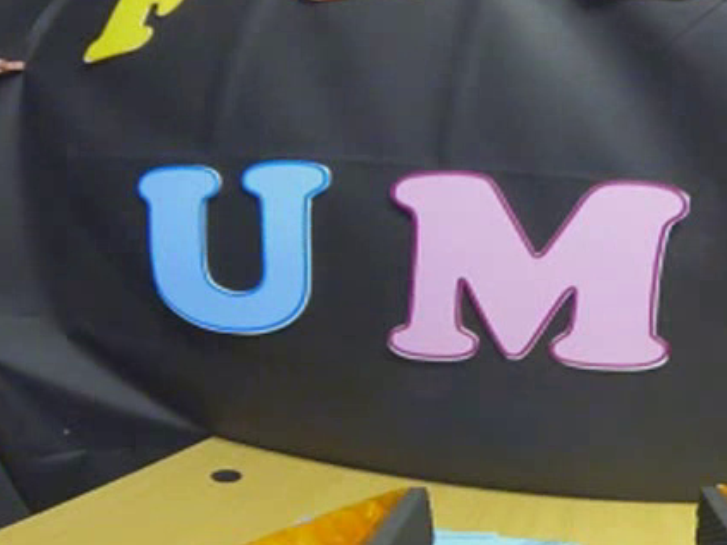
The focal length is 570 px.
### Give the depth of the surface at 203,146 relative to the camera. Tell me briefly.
It's roughly 79.5cm from the lens.

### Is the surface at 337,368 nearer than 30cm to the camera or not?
No.

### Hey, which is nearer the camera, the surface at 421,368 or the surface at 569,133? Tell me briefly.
The surface at 569,133 is nearer.

